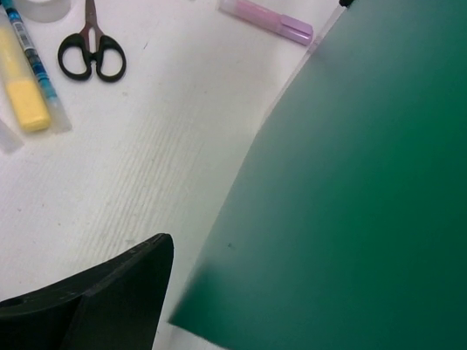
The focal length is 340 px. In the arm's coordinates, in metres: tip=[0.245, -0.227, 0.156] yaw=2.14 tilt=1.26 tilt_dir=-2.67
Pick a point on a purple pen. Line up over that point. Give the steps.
Purple pen: at (235, 5)
Where the gripper would land: (202, 286)
Gap right in the image ~ 0.014 m
Gap up in the image ~ 0.314 m
Image right, in the arm's axes = (cos(yaw), sin(yaw)) = (cos(2.14), sin(2.14)) = (-0.539, 0.842)
Image up, in the arm's axes = (-sin(yaw), cos(yaw)) = (-0.842, -0.539)
Move = gap right * image right + gap up * image up = 0.014 * (-0.539, 0.842) + 0.314 * (-0.842, -0.539) = (-0.272, -0.157) m
Target = tip + move = (0.245, -0.227) + (-0.272, -0.157) = (-0.027, -0.384) m
Distance to move = sqrt((-0.272)**2 + (-0.157)**2) = 0.314 m
Lined up to begin with (within 0.02 m)? 0.314 >= 0.02, so no
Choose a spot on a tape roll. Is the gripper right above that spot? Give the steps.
Tape roll: at (52, 10)
Where the gripper would land: (202, 286)
Gap right in the image ~ -0.159 m
Gap up in the image ~ 0.245 m
Image right, in the arm's axes = (cos(yaw), sin(yaw)) = (cos(2.14), sin(2.14)) = (-0.539, 0.842)
Image up, in the arm's axes = (-sin(yaw), cos(yaw)) = (-0.842, -0.539)
Move = gap right * image right + gap up * image up = -0.159 * (-0.539, 0.842) + 0.245 * (-0.842, -0.539) = (-0.121, -0.266) m
Target = tip + move = (0.245, -0.227) + (-0.121, -0.266) = (0.124, -0.493) m
Distance to move = sqrt((-0.121)**2 + (-0.266)**2) = 0.292 m
Lined up (within 0.02 m)? 0.292 >= 0.02, so no
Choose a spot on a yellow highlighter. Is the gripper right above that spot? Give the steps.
Yellow highlighter: at (22, 86)
Where the gripper would land: (202, 286)
Gap right in the image ~ -0.162 m
Gap up in the image ~ 0.153 m
Image right, in the arm's axes = (cos(yaw), sin(yaw)) = (cos(2.14), sin(2.14)) = (-0.539, 0.842)
Image up, in the arm's axes = (-sin(yaw), cos(yaw)) = (-0.842, -0.539)
Move = gap right * image right + gap up * image up = -0.162 * (-0.539, 0.842) + 0.153 * (-0.842, -0.539) = (-0.042, -0.219) m
Target = tip + move = (0.245, -0.227) + (-0.042, -0.219) = (0.203, -0.446) m
Distance to move = sqrt((-0.042)**2 + (-0.219)**2) = 0.223 m
Lined up (within 0.02 m)? 0.223 >= 0.02, so no
